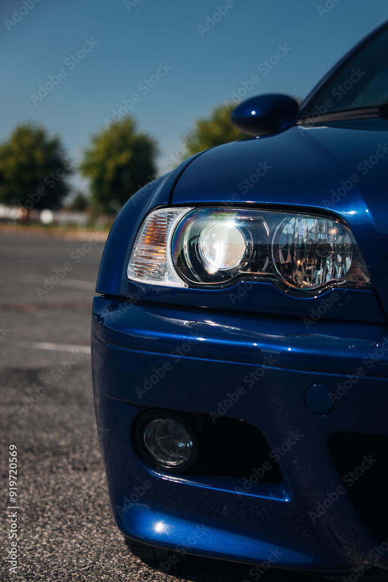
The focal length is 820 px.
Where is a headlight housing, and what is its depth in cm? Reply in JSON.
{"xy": [246, 249], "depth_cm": 178.9}
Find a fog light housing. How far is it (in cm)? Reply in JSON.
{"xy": [167, 442], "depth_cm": 180.7}
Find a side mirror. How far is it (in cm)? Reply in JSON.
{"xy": [265, 114], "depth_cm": 258.7}
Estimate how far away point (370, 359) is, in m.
1.640
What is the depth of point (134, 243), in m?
1.893
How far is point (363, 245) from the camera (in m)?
1.719
